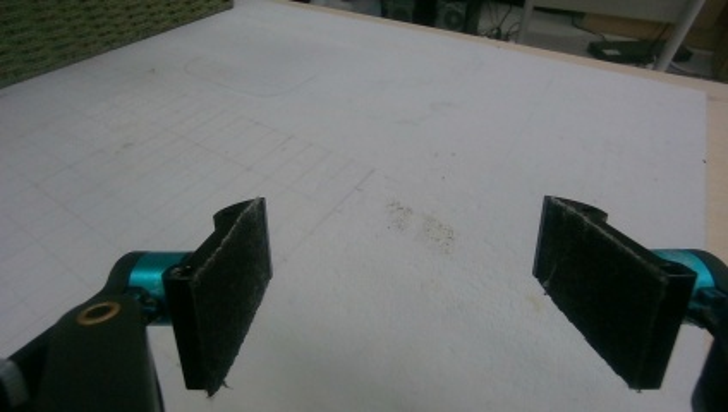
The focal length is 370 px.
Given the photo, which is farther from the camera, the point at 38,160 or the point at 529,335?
the point at 38,160

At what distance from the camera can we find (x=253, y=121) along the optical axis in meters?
0.321

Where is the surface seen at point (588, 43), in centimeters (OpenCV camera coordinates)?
(120.0, -86.5, 197.9)

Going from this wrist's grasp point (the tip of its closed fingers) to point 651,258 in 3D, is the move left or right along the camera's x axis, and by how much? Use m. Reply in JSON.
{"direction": "right", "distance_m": 0.045}

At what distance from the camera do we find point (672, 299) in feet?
0.210

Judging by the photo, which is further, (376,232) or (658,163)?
(658,163)

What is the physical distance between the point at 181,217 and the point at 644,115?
14.65 inches

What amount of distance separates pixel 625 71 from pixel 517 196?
258 mm

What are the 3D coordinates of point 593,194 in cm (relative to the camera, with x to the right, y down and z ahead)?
(15.1, -0.7, 24.5)

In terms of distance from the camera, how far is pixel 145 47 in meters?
0.453

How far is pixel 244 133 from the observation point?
1.010ft

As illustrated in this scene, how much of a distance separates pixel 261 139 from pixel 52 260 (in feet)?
0.511

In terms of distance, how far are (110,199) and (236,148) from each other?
9.2cm

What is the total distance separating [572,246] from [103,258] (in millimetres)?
239

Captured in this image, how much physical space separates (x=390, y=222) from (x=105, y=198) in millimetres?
195

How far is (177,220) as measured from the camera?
23.7cm

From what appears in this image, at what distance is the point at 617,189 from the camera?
248mm

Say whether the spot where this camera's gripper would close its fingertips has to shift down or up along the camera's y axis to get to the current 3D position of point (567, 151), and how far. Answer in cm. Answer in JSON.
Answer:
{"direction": "up", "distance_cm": 4.7}

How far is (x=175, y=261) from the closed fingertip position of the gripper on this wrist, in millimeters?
60

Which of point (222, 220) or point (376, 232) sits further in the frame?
point (376, 232)

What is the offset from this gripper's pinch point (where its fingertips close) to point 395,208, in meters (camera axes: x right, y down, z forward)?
(0.012, -0.005, 0.127)

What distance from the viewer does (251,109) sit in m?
0.337

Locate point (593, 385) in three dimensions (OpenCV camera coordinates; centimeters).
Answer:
(9.9, 7.7, 15.9)

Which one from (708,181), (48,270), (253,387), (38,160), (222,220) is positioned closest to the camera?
(222,220)

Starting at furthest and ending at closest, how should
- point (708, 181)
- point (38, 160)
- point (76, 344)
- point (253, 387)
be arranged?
point (38, 160), point (708, 181), point (253, 387), point (76, 344)

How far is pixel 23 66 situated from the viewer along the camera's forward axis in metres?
0.387

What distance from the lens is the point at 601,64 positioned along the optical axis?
15.65 inches
